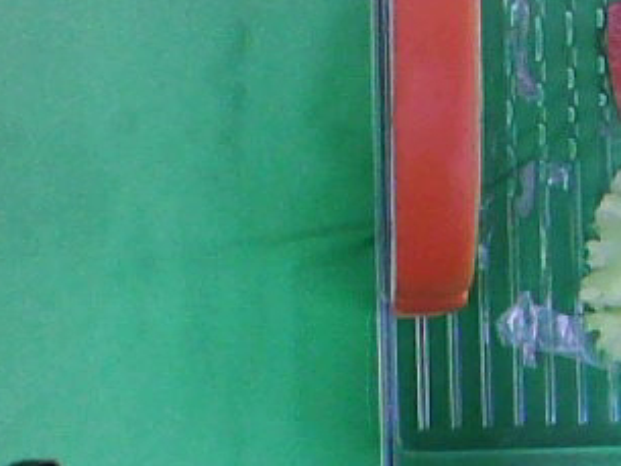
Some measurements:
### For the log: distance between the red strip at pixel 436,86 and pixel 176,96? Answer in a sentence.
A straight line from the red strip at pixel 436,86 to pixel 176,96 would be 14.4 cm long.

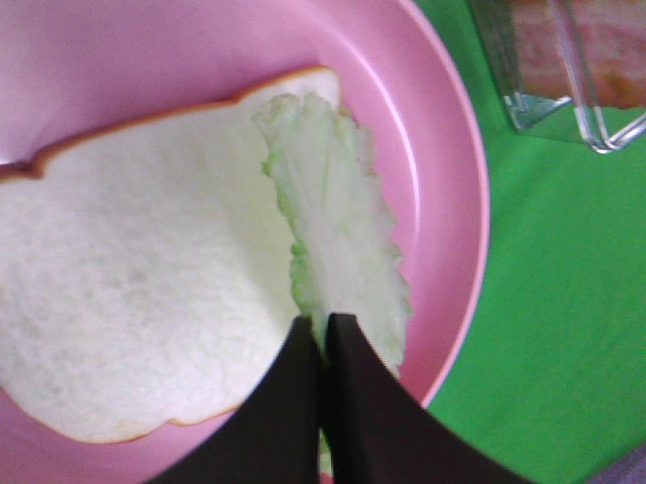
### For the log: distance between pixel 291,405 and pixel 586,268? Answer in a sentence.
A straight line from pixel 291,405 to pixel 586,268 would be 24.2 cm long.

